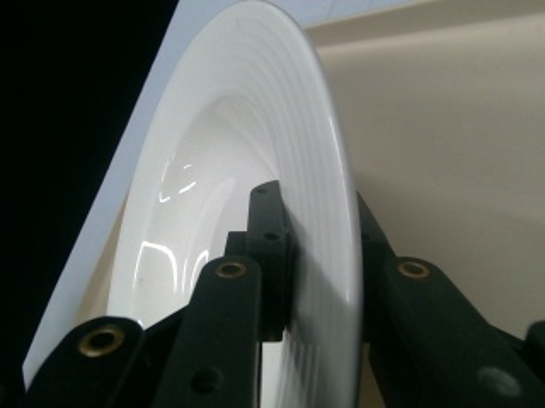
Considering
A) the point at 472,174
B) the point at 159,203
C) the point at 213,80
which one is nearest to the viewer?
the point at 472,174

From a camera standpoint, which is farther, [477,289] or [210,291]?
[477,289]

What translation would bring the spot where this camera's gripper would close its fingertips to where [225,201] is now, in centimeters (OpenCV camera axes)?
(-3.2, -0.8, 7.3)

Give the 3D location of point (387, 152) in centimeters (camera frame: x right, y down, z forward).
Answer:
(4.8, -2.2, 15.4)

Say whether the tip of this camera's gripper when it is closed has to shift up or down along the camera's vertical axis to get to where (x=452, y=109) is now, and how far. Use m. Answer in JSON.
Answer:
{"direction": "up", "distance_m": 0.042}

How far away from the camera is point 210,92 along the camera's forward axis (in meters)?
0.166

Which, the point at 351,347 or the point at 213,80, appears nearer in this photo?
the point at 351,347

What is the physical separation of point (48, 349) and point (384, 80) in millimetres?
402

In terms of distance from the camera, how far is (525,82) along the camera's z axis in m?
0.123

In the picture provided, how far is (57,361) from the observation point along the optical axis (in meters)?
0.054

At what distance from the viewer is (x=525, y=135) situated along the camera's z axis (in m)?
0.118

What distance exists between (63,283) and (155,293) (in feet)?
0.833

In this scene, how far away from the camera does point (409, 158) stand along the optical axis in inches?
5.72

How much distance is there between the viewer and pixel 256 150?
0.157 metres

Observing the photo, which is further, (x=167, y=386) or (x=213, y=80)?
(x=213, y=80)

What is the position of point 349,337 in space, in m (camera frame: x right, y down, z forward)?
(0.014, 0.024, 0.066)

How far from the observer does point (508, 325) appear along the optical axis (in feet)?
0.346

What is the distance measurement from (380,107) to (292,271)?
10.8 cm

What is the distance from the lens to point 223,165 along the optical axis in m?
0.181

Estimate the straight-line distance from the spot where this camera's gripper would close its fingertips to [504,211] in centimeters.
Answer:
6.4

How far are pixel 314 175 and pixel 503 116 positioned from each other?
0.085m

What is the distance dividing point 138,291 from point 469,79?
198 millimetres

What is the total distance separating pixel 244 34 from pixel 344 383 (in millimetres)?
106

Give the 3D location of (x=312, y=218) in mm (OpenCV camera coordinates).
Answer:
(9, 3, 80)

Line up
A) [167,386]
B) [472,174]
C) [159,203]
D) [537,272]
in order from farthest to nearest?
[159,203], [472,174], [537,272], [167,386]

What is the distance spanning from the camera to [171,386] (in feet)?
0.156

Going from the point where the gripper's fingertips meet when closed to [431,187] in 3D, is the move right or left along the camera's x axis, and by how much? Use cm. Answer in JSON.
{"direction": "right", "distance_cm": 5.0}
